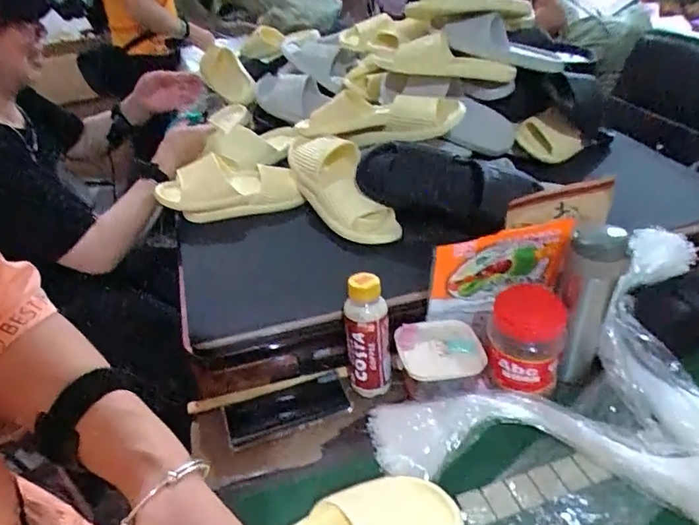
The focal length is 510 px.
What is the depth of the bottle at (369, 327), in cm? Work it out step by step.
Edges: (360, 272), (373, 397)
Real size across the view ≈ 16.9 cm
Apparent size = sqrt((373 - 360)^2 + (397 - 272)^2) = 126 px
Depth = focal length * real size / apparent size = 510 * 16.9 / 126 = 68.4 cm
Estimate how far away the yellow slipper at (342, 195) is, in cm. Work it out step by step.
Edges: (311, 138), (371, 245)
Real size across the view ≈ 21.4 cm
Apparent size = sqrt((371 - 311)^2 + (245 - 138)^2) = 123 px
Depth = focal length * real size / apparent size = 510 * 21.4 / 123 = 88.7 cm
